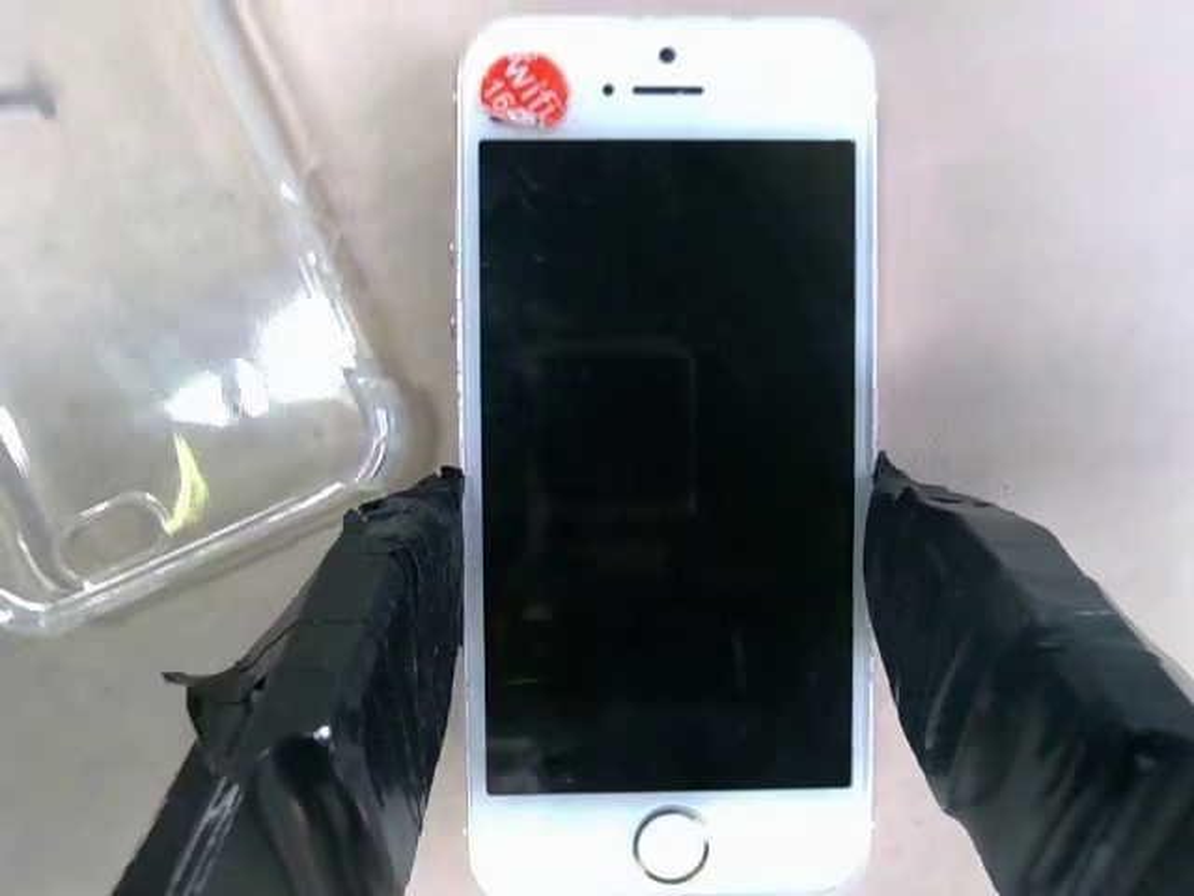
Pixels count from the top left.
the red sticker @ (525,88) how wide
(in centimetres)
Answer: 1.1 cm
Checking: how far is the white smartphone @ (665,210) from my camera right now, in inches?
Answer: 3.7 in
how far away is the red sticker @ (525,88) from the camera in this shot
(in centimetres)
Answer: 9.3 cm
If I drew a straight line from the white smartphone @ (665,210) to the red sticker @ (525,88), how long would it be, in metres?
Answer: 0.024 m
